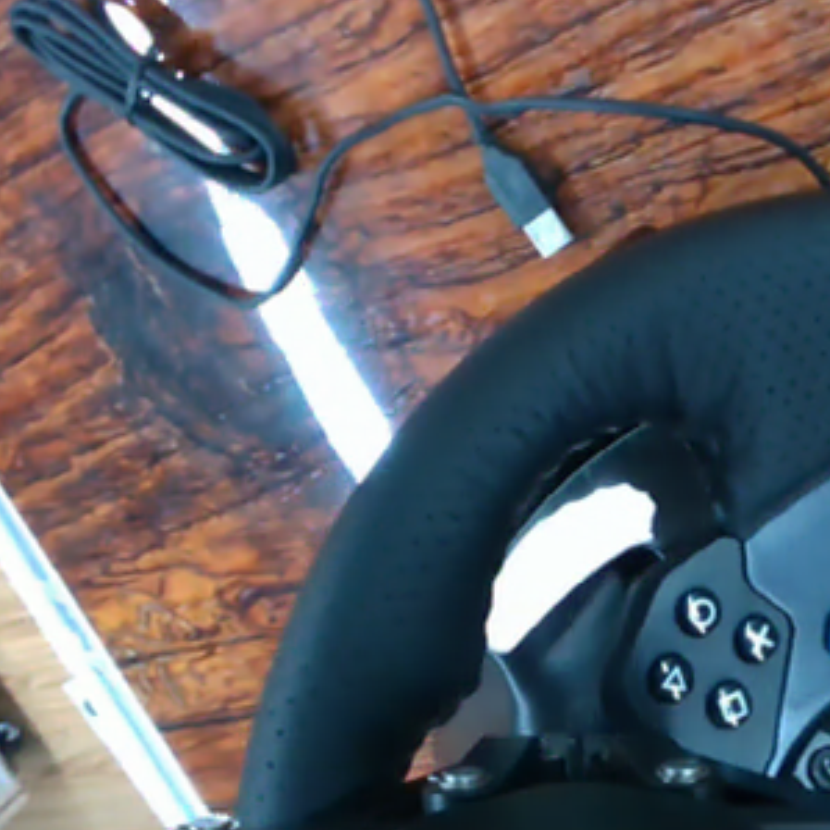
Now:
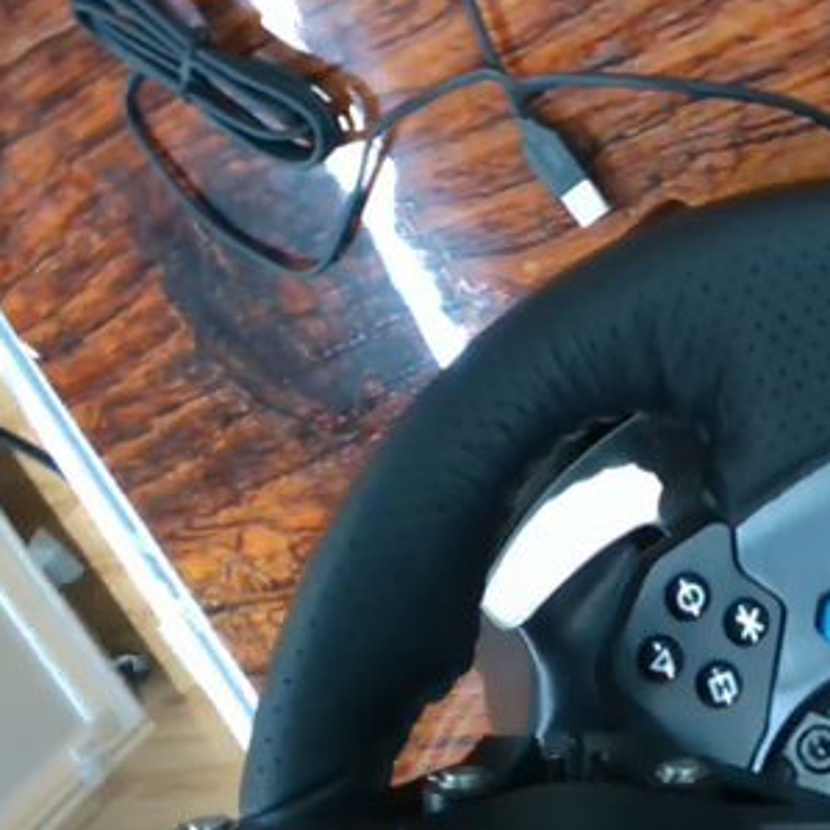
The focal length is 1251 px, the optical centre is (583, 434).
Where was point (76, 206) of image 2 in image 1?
[1, 233]
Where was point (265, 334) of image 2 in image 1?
[200, 367]
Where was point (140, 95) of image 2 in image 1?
[77, 118]
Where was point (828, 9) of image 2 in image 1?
[798, 43]
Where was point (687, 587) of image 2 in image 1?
[696, 602]
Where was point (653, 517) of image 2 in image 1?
[647, 538]
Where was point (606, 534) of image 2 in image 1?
[600, 555]
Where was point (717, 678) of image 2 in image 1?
[727, 698]
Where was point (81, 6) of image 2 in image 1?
[21, 22]
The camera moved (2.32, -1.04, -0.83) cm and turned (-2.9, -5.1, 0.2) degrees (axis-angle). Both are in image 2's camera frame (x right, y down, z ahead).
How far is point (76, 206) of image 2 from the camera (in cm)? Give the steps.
Same point in image 1: (1, 233)
Lens distortion: small
Without the rotation = (1, 233) rotated by (2.9, 5.1, -0.2) degrees = (126, 178)
Disparity in x = 126 - 76 = 50 px
Pixels from centre = 126 - 583 = -457 px
Depth = (focal length * move right - pixels from centre * move ahead) / disparity = (1251 * 2.32 - (-457) * (-0.83)) / 50 = (2902.32 - 379.31) / 50 = 2523.01 / 50 = 50.5 cm
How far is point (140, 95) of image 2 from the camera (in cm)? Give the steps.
Same point in image 1: (77, 118)
Lens distortion: small
Without the rotation = (77, 118) rotated by (2.9, 5.1, -0.2) degrees = (195, 62)
Disparity in x = 195 - 140 = 55 px
Pixels from centre = 195 - 583 = -388 px
Depth = (focal length * move right - pixels from centre * move ahead) / disparity = (1251 * 2.32 - (-388) * (-0.83)) / 55 = (2902.32 - 322.04) / 55 = 2580.28 / 55 = 46.9 cm
